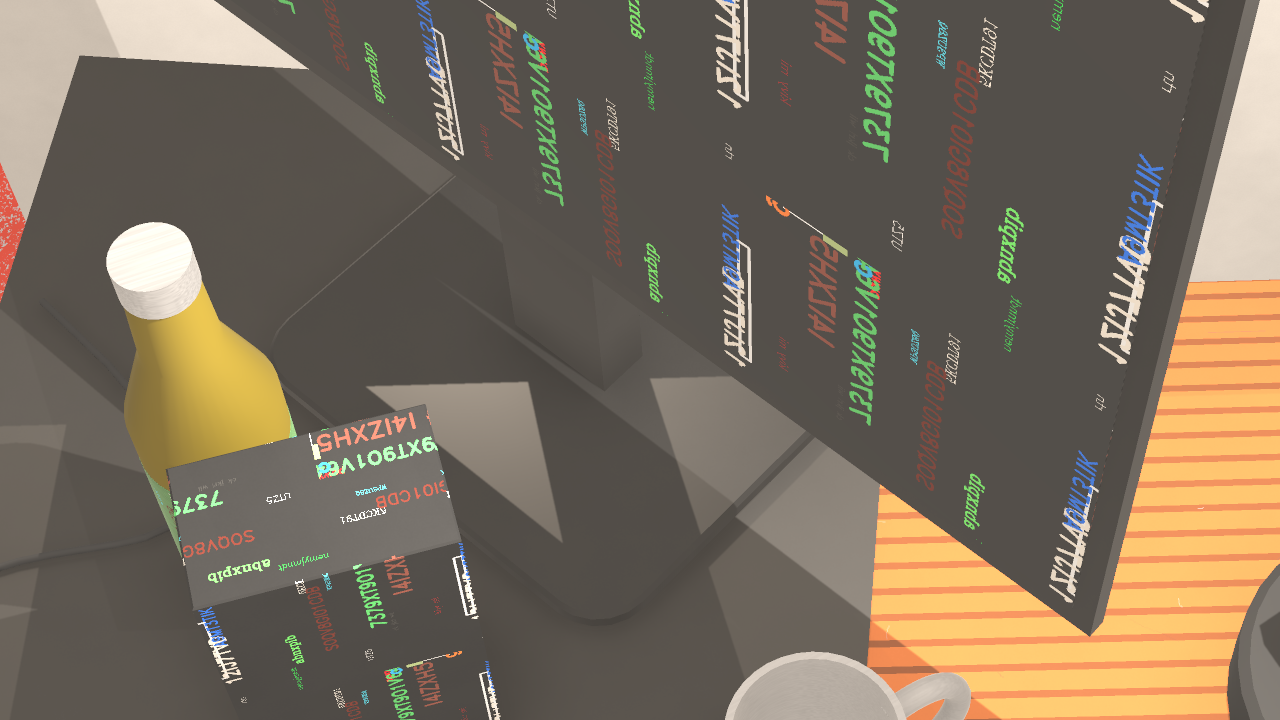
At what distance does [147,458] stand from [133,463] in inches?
6.38

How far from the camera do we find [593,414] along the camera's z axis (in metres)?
1.048

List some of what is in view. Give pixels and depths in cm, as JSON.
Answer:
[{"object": "monitor", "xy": [788, 240], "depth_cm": 81.9}]

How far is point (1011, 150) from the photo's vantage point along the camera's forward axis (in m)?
0.688

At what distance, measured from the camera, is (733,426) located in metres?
1.041

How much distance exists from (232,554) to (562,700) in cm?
19.9

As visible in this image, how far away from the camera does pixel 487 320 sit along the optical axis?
1078mm

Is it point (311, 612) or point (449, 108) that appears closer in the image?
point (311, 612)

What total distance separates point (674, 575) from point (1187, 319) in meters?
0.265

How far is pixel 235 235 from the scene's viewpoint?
3.688ft

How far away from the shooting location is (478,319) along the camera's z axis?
1079mm

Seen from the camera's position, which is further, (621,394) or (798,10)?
(621,394)

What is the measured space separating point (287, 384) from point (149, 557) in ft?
0.324

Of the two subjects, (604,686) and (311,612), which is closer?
(311,612)

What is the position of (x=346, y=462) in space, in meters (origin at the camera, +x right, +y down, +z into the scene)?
(-0.105, 0.037, 0.854)

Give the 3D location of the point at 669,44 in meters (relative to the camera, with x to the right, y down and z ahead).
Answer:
(0.010, -0.104, 0.788)

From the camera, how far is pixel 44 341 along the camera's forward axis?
3.594 feet

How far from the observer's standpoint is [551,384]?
105.8 centimetres
